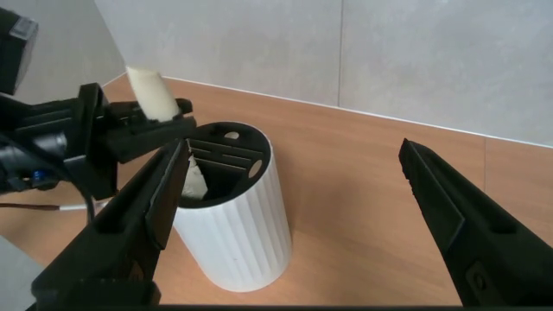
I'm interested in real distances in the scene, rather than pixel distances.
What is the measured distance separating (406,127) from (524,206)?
0.251 meters

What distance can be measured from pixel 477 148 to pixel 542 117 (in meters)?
0.111

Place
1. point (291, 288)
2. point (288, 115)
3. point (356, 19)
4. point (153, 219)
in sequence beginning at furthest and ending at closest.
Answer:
point (288, 115) > point (356, 19) > point (291, 288) > point (153, 219)

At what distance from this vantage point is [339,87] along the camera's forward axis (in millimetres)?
670

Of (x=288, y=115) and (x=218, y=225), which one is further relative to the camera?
(x=288, y=115)

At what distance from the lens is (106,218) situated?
7.6 cm

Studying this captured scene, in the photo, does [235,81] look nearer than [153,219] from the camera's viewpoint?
No

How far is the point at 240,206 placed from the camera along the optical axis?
0.937ft

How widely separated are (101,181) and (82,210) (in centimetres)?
46.5

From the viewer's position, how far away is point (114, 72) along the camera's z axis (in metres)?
0.973

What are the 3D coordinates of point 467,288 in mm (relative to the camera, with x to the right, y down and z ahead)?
(55, 38, 80)

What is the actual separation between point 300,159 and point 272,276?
27.9 cm

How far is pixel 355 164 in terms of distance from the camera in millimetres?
593

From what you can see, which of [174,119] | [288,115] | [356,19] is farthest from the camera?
[288,115]

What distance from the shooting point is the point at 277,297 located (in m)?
0.408

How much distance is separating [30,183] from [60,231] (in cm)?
41.5

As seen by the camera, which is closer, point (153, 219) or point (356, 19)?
point (153, 219)

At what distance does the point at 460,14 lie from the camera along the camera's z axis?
472 mm

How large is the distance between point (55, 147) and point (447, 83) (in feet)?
2.042

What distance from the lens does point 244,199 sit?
0.286 m

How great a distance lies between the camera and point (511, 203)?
1.598 ft

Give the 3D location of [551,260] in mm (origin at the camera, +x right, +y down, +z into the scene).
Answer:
(66, 25, 67)

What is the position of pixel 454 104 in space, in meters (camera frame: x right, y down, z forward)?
(0.365, -0.101, 0.572)
